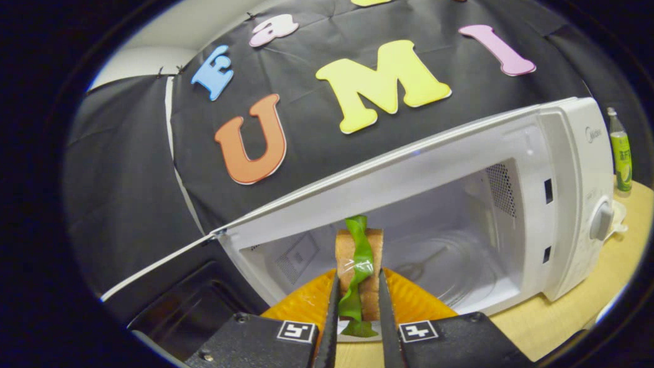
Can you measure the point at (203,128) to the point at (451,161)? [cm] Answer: Estimated: 84.5 cm.
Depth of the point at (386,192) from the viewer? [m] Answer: Roughly 0.126 m.
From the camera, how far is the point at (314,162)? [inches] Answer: Approximately 21.5 in.
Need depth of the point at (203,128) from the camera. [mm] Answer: Depth: 665 mm.
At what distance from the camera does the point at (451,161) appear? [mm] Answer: The depth is 109 mm.
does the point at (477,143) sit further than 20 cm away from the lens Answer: Nope
